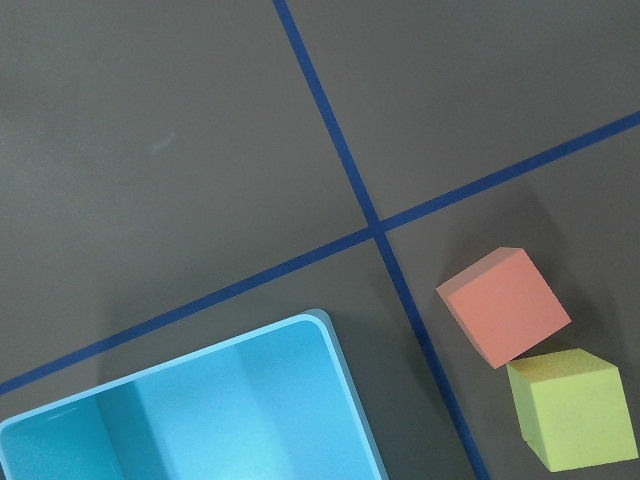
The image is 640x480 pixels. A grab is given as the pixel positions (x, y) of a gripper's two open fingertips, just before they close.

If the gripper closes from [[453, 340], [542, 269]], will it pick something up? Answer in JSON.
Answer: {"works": true}

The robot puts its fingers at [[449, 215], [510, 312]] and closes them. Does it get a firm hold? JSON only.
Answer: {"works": false, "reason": "finger_hits_object"}

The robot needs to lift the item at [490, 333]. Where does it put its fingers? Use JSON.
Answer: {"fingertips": [[449, 333], [544, 272]]}

